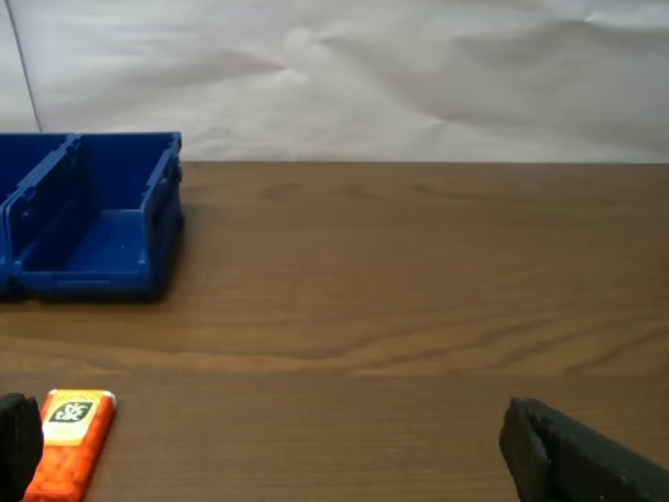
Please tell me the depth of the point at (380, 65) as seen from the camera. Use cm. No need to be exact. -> 55 cm from the camera.
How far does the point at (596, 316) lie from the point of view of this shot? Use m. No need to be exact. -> About 0.39 m from the camera.
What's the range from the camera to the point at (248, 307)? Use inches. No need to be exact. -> Roughly 14 in from the viewpoint.
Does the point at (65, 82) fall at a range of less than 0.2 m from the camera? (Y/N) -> N
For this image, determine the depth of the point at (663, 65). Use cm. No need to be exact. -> Its depth is about 58 cm.
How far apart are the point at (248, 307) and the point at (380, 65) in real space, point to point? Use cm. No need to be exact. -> Around 32 cm, point to point.
